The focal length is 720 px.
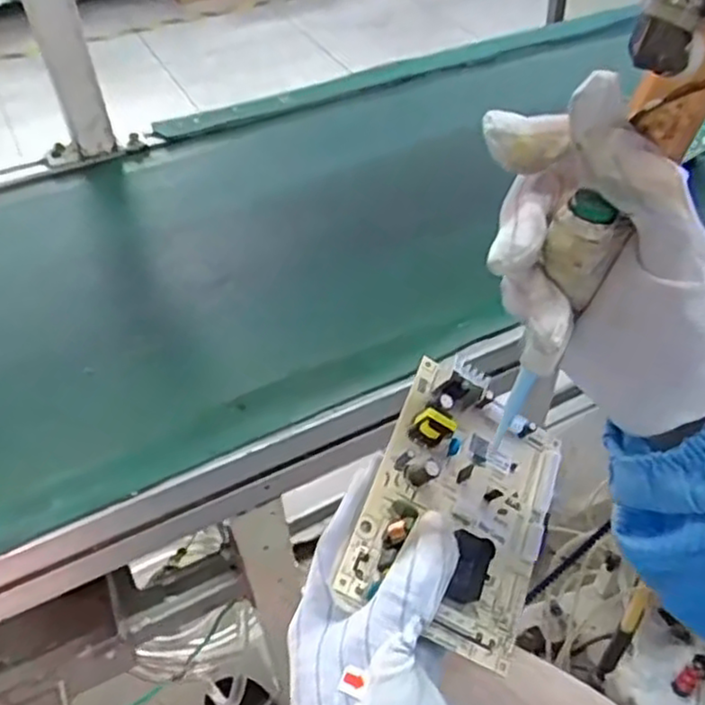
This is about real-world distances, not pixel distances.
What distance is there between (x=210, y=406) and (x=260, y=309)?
5.16 inches

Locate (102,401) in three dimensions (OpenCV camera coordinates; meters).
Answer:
(-0.183, 0.036, 0.536)

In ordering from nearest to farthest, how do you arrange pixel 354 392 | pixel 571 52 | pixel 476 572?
pixel 476 572
pixel 354 392
pixel 571 52

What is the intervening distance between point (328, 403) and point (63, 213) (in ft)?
1.232

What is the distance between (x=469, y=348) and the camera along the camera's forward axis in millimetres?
533

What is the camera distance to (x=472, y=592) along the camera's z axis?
0.342m

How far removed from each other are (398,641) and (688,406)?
0.493ft

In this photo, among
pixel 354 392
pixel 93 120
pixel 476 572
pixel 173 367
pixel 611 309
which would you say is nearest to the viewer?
pixel 611 309

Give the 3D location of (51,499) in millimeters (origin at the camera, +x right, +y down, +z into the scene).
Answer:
(-189, 93, 461)

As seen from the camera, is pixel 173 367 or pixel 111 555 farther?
pixel 173 367

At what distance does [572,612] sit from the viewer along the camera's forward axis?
1.086m

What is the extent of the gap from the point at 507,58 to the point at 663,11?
759 mm

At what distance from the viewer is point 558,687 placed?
55.0 centimetres

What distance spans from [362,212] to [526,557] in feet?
1.239

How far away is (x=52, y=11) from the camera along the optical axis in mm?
659

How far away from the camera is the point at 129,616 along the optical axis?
0.547 m

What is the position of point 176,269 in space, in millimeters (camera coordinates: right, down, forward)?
(-159, -76, 662)

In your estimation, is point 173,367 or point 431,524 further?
point 173,367

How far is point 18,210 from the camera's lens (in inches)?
28.27

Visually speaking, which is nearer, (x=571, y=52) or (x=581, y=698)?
(x=581, y=698)

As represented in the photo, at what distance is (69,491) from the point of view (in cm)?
46.7

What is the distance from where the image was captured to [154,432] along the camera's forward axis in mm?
505

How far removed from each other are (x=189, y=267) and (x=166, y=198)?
133mm
